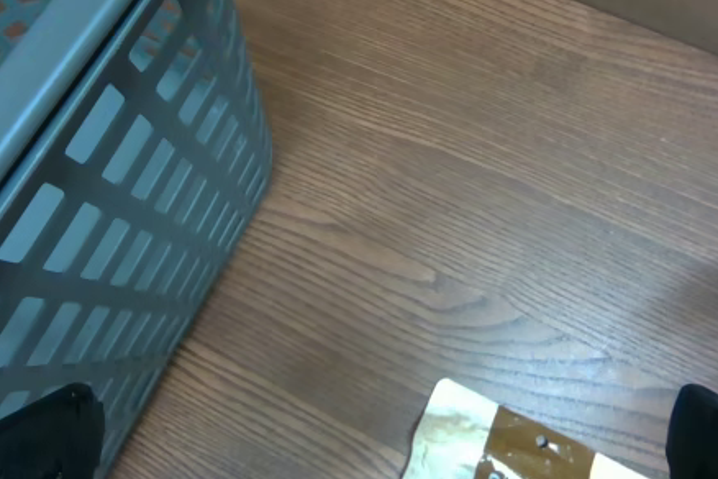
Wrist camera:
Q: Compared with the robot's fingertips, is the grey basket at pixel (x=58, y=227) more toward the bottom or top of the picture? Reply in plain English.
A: The grey basket at pixel (x=58, y=227) is nearer the top of the picture than the robot's fingertips.
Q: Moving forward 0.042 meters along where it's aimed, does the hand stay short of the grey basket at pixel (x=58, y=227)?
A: Yes
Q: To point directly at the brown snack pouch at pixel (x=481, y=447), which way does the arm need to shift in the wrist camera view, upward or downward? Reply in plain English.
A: The answer is down.
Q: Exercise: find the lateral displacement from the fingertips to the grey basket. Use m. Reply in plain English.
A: It comes to 0.111 meters to the left.
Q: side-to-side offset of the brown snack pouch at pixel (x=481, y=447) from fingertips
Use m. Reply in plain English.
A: Probably 0.067 meters to the right.
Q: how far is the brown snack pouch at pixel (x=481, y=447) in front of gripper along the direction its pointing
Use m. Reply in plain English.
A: About 0.177 meters, forward only.
